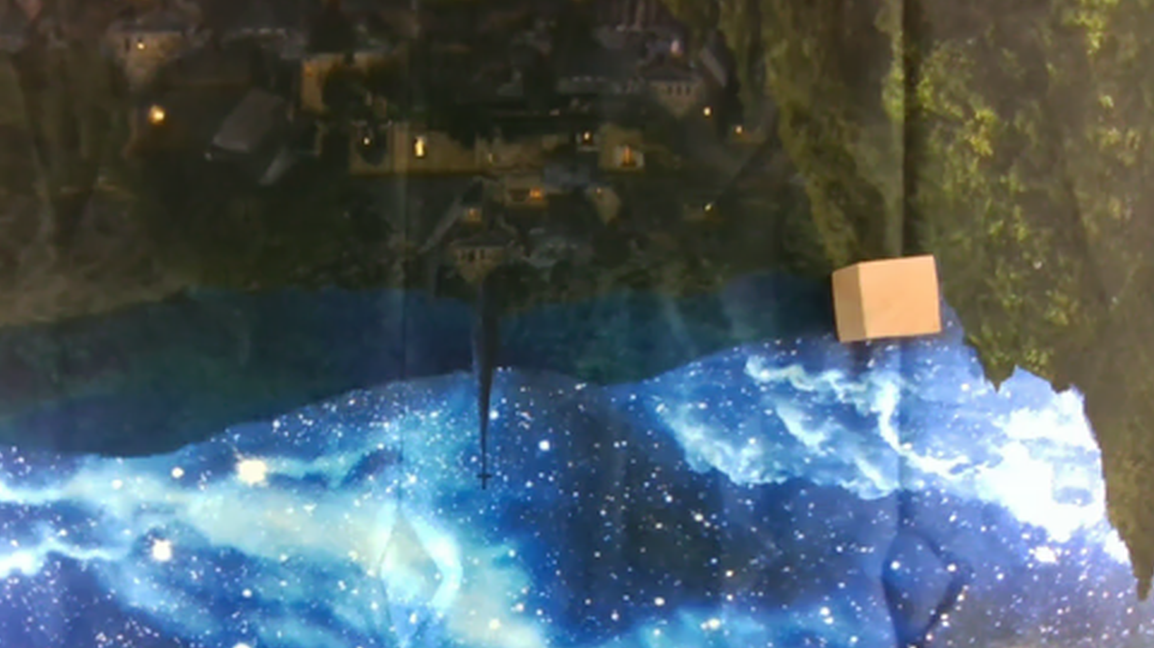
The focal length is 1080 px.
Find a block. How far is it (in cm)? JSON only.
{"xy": [886, 289], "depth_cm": 41.6}
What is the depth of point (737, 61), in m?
0.443
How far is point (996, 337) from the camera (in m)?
0.447
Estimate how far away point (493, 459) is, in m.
0.444
